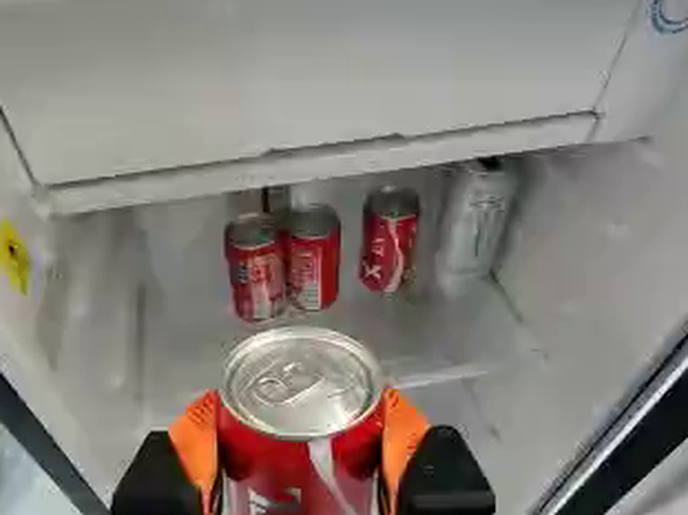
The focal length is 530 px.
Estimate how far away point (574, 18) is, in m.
0.268
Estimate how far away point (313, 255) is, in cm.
50.0
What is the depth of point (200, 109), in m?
0.265
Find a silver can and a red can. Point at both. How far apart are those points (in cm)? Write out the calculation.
Silver can: at (483, 184), depth ≈ 46.7 cm
Red can: at (301, 387), depth ≈ 17.7 cm
Gap in the image plane ≈ 21.8 cm
Depth gap = 46.7 - 17.7 = 29.0 cm
Total distance = sqrt(gap in the image plane^2 + depth gap^2) = sqrt(21.8^2 + 29.0^2) = 36.3 cm
